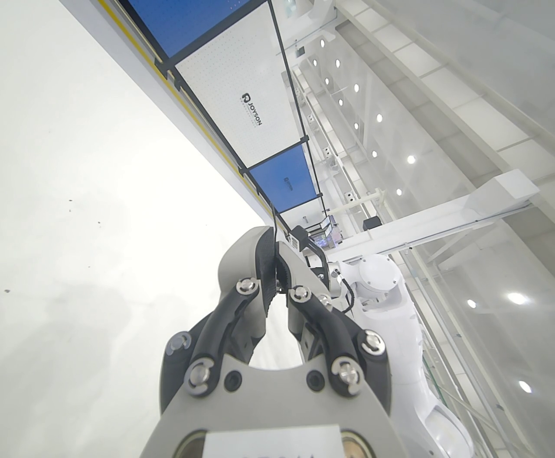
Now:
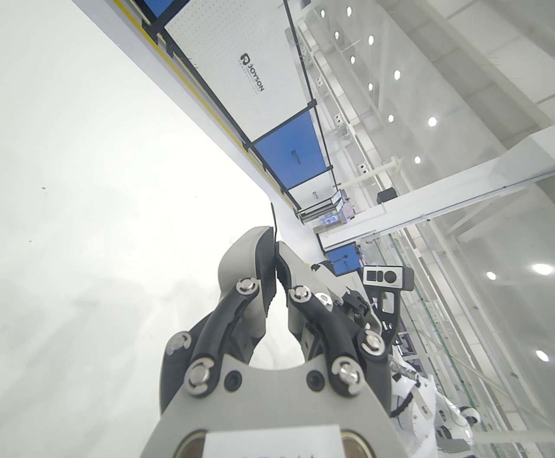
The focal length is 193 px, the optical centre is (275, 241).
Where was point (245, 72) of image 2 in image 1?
[245, 108]
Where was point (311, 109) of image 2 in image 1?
[303, 143]
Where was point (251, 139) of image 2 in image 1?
[247, 166]
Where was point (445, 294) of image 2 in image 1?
[430, 321]
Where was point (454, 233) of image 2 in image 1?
[435, 261]
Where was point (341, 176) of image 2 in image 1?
[329, 202]
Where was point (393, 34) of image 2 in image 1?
[376, 83]
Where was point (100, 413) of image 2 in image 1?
[131, 418]
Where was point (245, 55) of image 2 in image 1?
[246, 95]
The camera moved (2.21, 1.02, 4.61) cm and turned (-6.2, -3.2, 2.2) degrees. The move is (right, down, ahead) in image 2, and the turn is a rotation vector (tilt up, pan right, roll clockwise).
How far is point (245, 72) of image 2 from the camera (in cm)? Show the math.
Match in image 1: (245, 108)
Lens distortion: small
Without the rotation = (245, 108) rotated by (6.2, 3.2, -2.2) degrees = (248, 77)
Parallax in y = 77 - 72 = 5 px, too small to triangulate
Depth ≈ 193.0 cm
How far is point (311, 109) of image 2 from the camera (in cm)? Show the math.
Match in image 1: (303, 143)
Lens distortion: small
Without the rotation = (303, 143) rotated by (6.2, 3.2, -2.2) degrees = (312, 113)
Parallax in y = 113 - 109 = 4 px, too small to triangulate
Depth ≈ 234.8 cm
